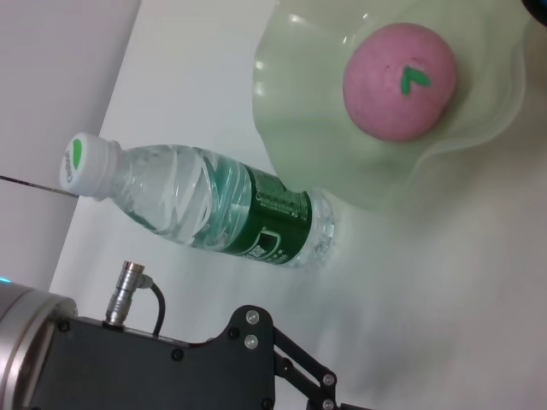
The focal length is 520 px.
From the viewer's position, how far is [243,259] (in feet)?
1.417

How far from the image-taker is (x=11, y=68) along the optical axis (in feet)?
2.212

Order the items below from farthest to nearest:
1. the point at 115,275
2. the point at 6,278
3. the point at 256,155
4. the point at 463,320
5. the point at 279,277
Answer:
the point at 6,278 → the point at 115,275 → the point at 256,155 → the point at 279,277 → the point at 463,320

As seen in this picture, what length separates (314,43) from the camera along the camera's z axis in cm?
38.3

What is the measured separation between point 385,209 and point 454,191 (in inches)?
1.88

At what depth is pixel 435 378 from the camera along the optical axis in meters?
0.285

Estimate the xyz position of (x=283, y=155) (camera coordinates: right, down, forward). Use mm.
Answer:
(3, -34, 344)

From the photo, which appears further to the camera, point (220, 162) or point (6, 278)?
point (6, 278)

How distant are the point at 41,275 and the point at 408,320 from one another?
2.067 feet

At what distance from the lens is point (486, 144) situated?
29.7cm

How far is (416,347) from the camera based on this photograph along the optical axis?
0.977ft

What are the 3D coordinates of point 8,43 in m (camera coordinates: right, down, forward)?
(-0.345, -0.208, 0.664)

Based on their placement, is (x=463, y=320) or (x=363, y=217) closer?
(x=463, y=320)

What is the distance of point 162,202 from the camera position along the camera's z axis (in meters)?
0.286

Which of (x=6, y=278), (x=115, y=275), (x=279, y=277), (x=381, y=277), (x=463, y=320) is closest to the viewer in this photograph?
(x=463, y=320)

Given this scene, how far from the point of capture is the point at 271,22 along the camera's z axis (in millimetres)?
384

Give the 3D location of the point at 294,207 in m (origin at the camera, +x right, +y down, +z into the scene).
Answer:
(0.010, 0.001, 0.333)

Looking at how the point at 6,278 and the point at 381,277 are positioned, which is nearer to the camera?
the point at 381,277

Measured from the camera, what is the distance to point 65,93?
72.5cm

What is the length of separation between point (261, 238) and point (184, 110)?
295 mm

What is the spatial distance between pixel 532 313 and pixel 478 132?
0.305 ft

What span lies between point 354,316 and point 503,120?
0.510 ft

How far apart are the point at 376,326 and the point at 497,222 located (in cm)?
9.6
